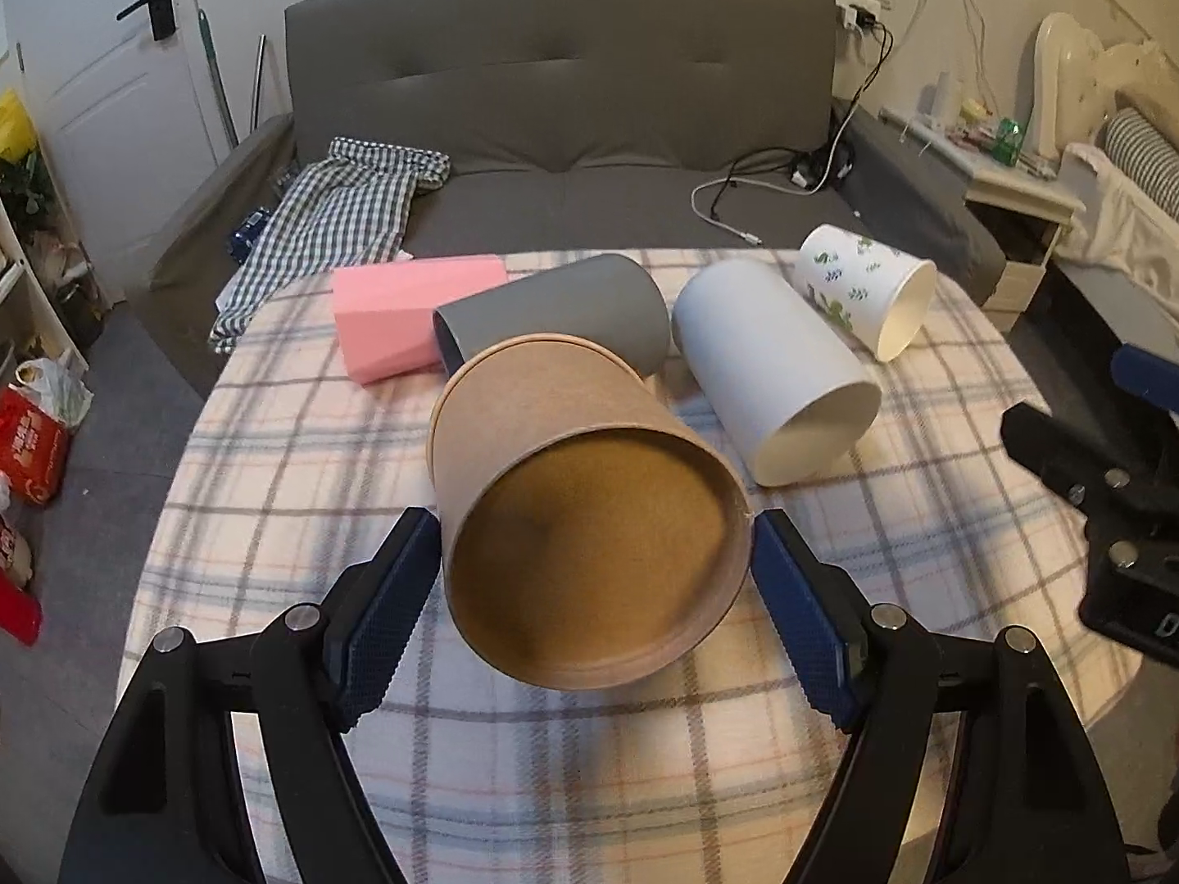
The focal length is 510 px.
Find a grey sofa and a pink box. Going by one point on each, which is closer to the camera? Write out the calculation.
Grey sofa: pixel (564, 94), depth ≈ 86.2 cm
Pink box: pixel (416, 315), depth ≈ 24.6 cm
Compare the depths: 24.6 < 86.2
Closer to the camera: pink box
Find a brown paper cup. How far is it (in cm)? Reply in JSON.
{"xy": [564, 479], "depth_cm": 10.7}
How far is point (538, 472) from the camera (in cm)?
10.6
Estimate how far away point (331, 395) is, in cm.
26.8
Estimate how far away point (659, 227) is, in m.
0.789
